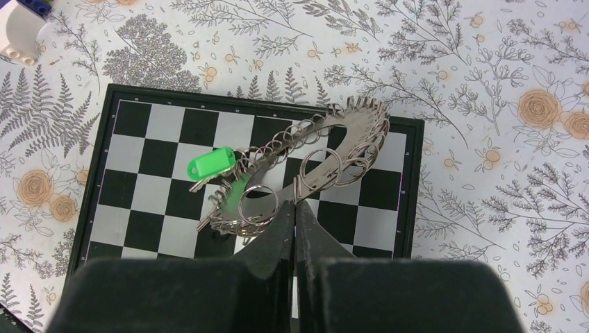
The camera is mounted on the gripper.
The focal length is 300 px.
Prompt: Before I do anything, I need to know how wide the green key at column 215, row 162 is.
Options: 3.4 cm | 8.8 cm | 5.4 cm | 2.1 cm
Response: 2.1 cm

Prompt: How far is the flowery cloth from me, looking through this camera?
Options: 61.8 cm | 30.1 cm | 126.9 cm
Response: 30.1 cm

Prompt: What is the Euclidean distance between the flowery cloth at column 473, row 65 and the green key at column 215, row 162?
Options: 56.8 cm | 6.3 cm | 27.2 cm | 13.1 cm
Response: 27.2 cm

Prompt: How long is it, the green key at column 215, row 162?
Options: 2.2 cm | 1.0 cm | 0.5 cm | 4.7 cm
Response: 4.7 cm

